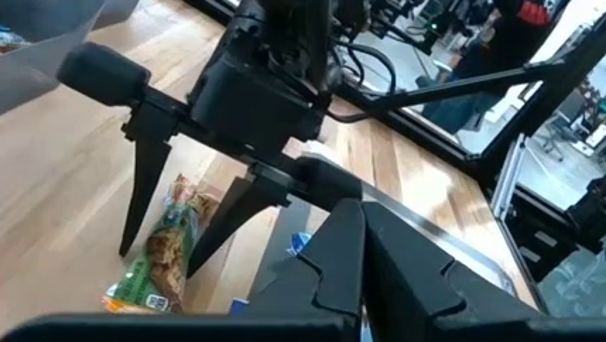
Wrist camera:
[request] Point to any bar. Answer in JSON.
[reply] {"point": [157, 269]}
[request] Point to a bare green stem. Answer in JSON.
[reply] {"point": null}
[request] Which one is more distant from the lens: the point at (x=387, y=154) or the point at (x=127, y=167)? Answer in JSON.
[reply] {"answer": "point at (x=387, y=154)"}
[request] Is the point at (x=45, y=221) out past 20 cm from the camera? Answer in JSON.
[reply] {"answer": true}
